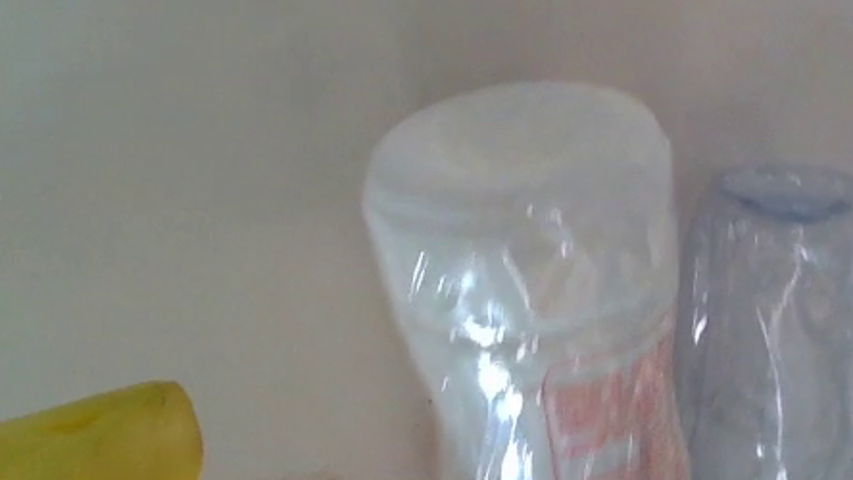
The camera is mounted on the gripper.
Would the hand remain short of the bluish bottle at pixel <798, 340> following a 9 cm forward move along its axis? Answer yes or no.
=> no
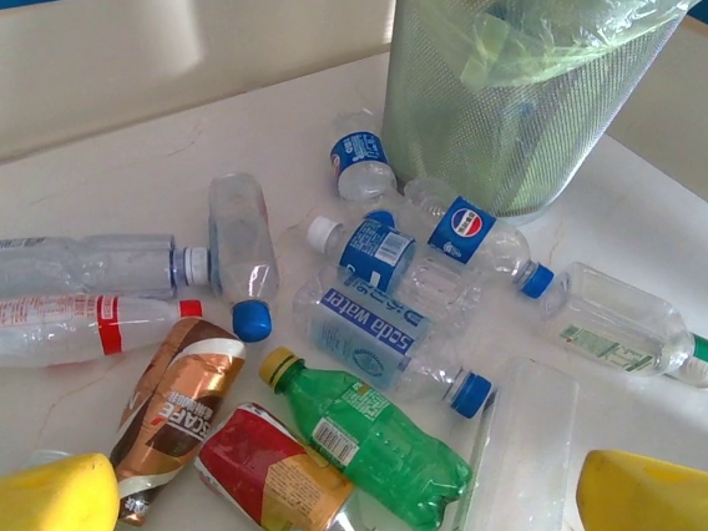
Would the hand remain short of the green bottle at pixel <369, 434> following a 11 cm forward move along its axis? Answer yes or no.
=> yes
